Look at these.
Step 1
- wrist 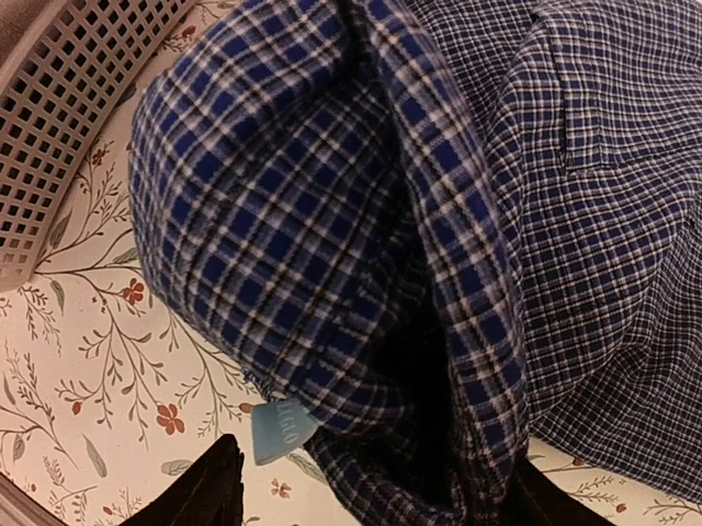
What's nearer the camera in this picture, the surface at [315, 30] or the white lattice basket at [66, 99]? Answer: The surface at [315, 30]
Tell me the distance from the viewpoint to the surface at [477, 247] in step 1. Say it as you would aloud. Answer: Six centimetres
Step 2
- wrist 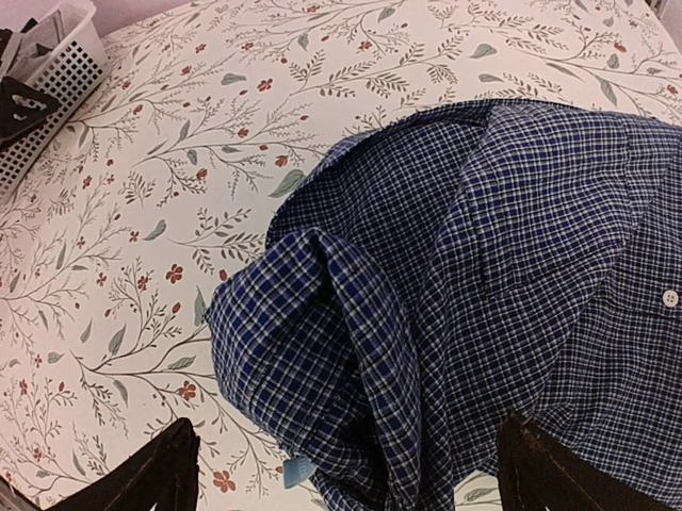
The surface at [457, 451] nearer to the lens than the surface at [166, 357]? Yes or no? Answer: Yes
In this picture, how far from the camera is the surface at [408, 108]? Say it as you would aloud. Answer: Twenty-nine centimetres
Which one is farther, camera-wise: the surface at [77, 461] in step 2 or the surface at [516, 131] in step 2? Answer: The surface at [77, 461] in step 2
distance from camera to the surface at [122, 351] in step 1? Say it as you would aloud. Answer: Eighteen centimetres
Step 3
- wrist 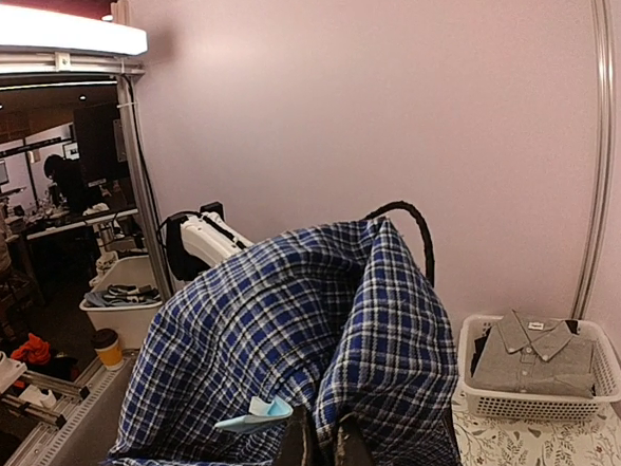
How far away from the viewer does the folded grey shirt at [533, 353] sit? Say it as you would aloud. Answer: Fifty-nine centimetres
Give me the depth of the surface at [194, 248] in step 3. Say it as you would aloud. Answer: Fifty-two centimetres
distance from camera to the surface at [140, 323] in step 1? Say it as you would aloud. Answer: Eighteen centimetres
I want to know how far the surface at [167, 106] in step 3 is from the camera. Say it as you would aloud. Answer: Seventy-one centimetres
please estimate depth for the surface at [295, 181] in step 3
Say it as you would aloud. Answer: Seventy-three centimetres
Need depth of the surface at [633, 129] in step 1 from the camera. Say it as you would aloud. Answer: Twelve centimetres
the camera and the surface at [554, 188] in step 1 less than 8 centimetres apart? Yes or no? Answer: No
